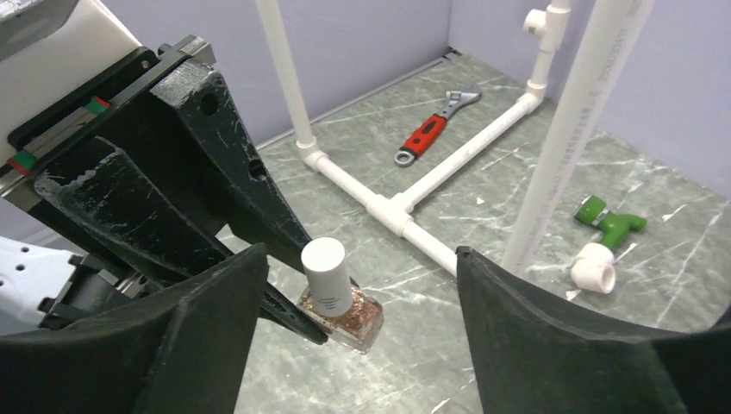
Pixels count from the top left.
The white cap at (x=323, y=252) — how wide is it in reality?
approx. 1.5 cm
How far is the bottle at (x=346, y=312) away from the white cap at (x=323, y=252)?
approx. 3.4 cm
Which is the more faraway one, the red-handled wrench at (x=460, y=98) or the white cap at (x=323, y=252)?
the red-handled wrench
